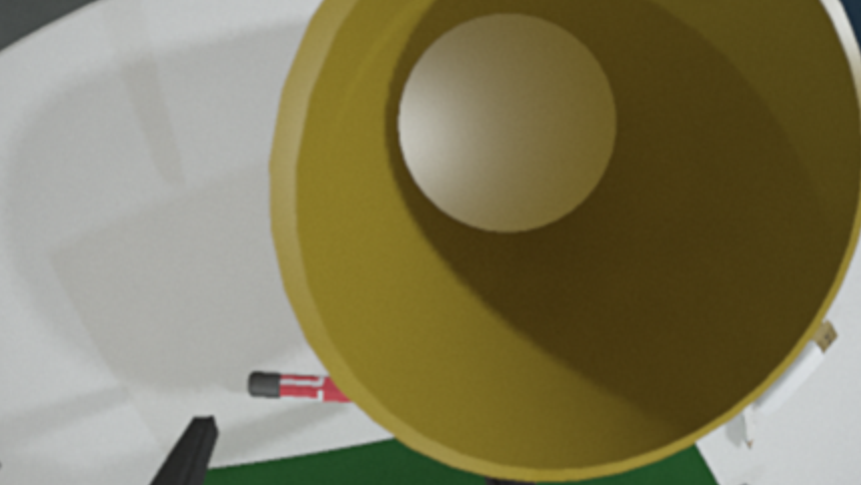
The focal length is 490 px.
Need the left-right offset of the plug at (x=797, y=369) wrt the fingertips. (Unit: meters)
0.186m to the right, roughly.
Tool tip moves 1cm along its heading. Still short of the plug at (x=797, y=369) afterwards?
yes
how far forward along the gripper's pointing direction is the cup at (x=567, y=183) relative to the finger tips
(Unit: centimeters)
2.9cm more.
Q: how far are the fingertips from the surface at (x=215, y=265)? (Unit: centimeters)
6.1cm.
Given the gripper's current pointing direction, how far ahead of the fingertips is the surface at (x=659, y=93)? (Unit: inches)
0.4in in the pointing direction.
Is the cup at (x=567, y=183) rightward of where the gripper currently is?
yes
